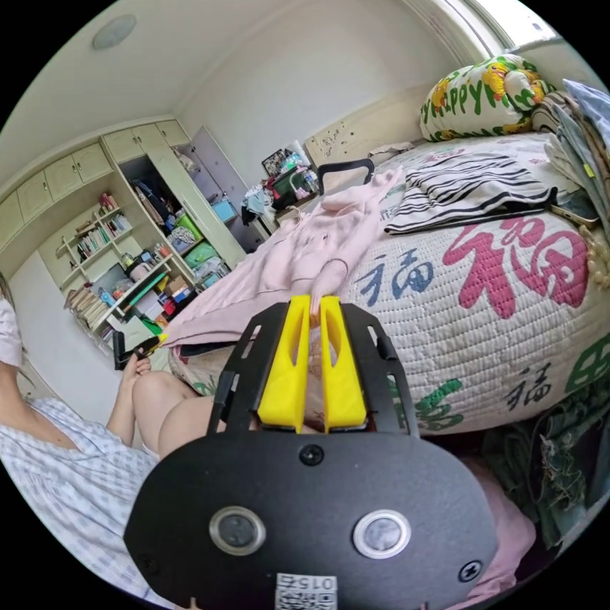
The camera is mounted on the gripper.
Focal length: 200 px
Query: What's nearer the camera in this picture, the surface at [223, 142] or the surface at [335, 130]?
(a) the surface at [335, 130]
(b) the surface at [223, 142]
Result: (a)
Query: Which of the surface at [216, 135] and the surface at [421, 225] is at the greater distance from the camera?
(a) the surface at [216, 135]
(b) the surface at [421, 225]
Result: (a)
Query: Find which of the surface at [280, 440] and the surface at [169, 161] lies farther from the camera.
(a) the surface at [280, 440]
(b) the surface at [169, 161]
Result: (b)
Query: please estimate depth for the surface at [152, 200]
(a) 10.5 feet
(b) 16.9 feet
(c) 4.0 feet
(d) 6.5 feet
Result: (d)
Query: Based on this photo, what's the distance between the surface at [152, 200] and the surface at [421, 225]?
(a) 1.2 feet
(b) 10.0 feet
(c) 2.4 feet
(d) 4.9 feet
Result: (b)
Query: I'm wondering how far the surface at [216, 135] is from the surface at [280, 440].
(a) 2.6 feet
(b) 5.6 feet
(c) 12.2 feet
Result: (c)
